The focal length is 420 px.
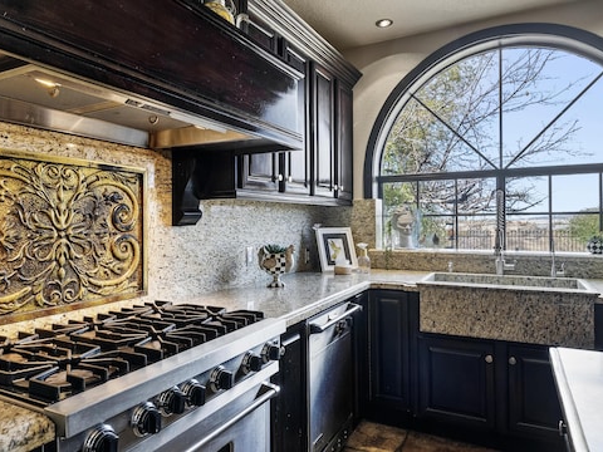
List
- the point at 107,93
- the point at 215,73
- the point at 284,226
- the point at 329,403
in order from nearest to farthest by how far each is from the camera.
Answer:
the point at 107,93 → the point at 215,73 → the point at 329,403 → the point at 284,226

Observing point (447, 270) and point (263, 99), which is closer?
point (263, 99)

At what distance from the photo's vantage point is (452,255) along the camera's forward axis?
310 centimetres

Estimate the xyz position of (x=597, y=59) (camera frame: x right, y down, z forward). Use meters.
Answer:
(1.96, -1.10, 2.86)

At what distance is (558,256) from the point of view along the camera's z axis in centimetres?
283

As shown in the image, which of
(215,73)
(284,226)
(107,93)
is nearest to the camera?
(107,93)

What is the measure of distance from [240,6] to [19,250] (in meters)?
1.38

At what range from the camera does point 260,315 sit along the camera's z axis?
1.63m

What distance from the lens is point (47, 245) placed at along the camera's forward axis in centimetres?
143

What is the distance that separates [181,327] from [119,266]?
1.53 ft

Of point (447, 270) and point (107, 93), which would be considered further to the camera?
point (447, 270)

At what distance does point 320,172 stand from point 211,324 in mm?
1581

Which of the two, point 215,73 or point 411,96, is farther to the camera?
point 411,96

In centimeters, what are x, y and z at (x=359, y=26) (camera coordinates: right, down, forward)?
(43, -146, 309)

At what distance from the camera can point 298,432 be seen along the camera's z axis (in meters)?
1.81

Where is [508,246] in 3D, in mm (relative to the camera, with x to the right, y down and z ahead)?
(1477, 149, 3067)

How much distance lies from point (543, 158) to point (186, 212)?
2459 millimetres

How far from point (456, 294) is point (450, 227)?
930 millimetres

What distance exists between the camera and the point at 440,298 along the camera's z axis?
2.45 m

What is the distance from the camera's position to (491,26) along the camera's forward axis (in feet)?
10.0

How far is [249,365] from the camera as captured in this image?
1.39 m

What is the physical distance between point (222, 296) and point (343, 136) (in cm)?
166

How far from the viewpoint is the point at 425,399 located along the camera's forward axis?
2521 mm
